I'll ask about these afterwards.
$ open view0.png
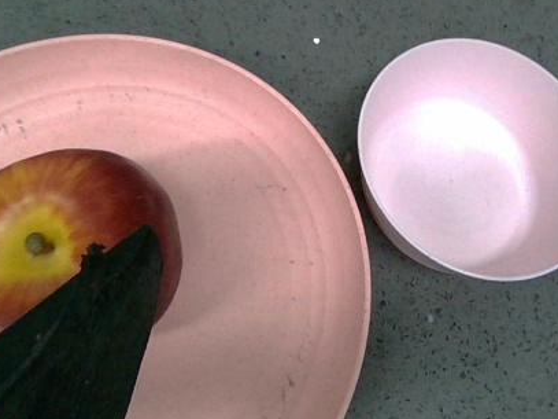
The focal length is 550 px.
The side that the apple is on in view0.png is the left.
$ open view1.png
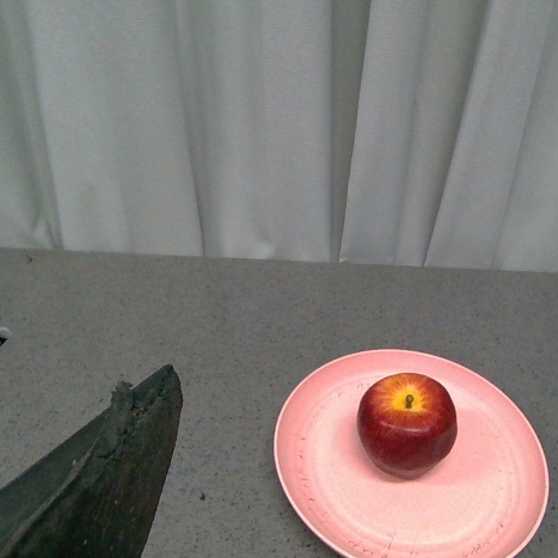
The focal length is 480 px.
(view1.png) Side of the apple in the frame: right.
